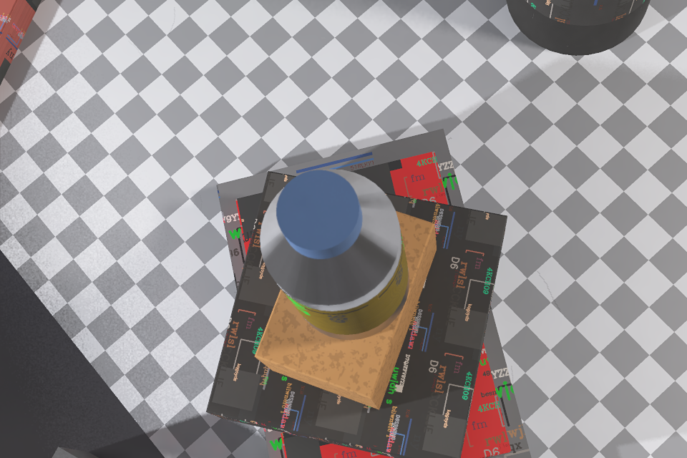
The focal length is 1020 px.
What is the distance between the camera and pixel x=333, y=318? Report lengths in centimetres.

~42.0cm

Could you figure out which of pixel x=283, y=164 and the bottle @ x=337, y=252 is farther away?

pixel x=283, y=164

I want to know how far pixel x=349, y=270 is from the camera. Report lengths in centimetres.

~38.2cm

